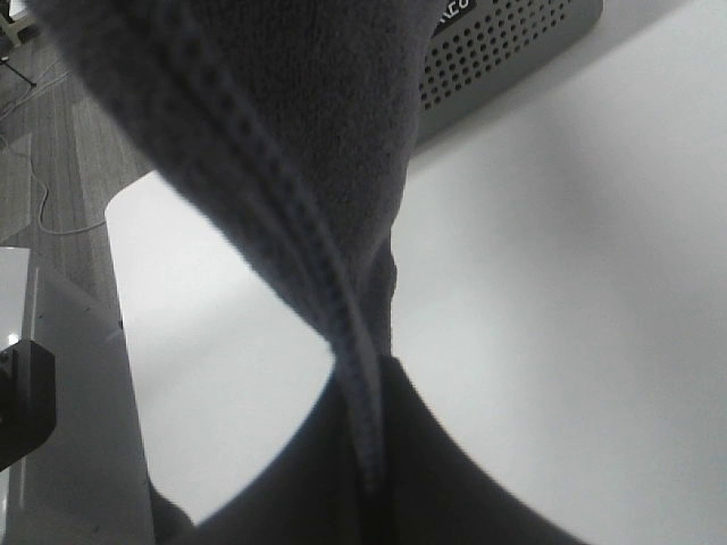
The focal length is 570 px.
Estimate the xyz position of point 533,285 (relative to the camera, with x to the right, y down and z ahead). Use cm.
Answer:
(11.2, 2.1, 37.5)

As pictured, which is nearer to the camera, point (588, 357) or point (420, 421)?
point (420, 421)

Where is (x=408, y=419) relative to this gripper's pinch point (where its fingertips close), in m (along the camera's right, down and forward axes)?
(0.007, -0.005, -0.030)

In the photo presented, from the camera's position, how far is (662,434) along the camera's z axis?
0.287 m

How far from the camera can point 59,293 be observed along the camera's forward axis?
139.9cm

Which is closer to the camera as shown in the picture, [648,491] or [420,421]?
[420,421]

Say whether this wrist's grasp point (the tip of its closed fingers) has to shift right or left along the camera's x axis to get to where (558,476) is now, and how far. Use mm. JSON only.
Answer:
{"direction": "right", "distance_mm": 99}

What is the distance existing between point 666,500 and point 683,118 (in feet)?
0.909

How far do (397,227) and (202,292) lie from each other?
0.185 metres

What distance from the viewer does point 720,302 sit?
0.319 metres

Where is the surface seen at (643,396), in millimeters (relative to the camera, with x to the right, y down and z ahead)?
(147, 76, 302)

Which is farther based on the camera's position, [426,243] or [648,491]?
[426,243]

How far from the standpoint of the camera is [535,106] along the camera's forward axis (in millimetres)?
491

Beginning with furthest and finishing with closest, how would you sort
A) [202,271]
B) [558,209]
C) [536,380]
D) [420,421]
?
[202,271] > [558,209] > [536,380] > [420,421]

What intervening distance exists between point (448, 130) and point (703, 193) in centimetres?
21.0

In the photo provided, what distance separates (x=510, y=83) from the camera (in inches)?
19.63

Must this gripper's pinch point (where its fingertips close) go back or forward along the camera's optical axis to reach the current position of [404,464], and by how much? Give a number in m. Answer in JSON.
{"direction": "back", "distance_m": 0.042}

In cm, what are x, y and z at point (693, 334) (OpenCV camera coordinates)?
(18.0, 4.4, 31.3)

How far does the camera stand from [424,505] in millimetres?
68

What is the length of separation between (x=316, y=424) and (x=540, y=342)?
11.14 inches

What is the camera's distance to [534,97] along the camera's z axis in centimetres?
49.9

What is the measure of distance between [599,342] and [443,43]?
24.8cm

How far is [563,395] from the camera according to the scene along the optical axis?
0.319 metres

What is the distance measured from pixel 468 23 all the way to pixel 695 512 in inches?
13.75

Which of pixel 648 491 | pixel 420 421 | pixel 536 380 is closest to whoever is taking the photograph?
pixel 420 421

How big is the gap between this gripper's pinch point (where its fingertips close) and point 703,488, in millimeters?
228

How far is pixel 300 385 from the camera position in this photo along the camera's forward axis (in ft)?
1.303
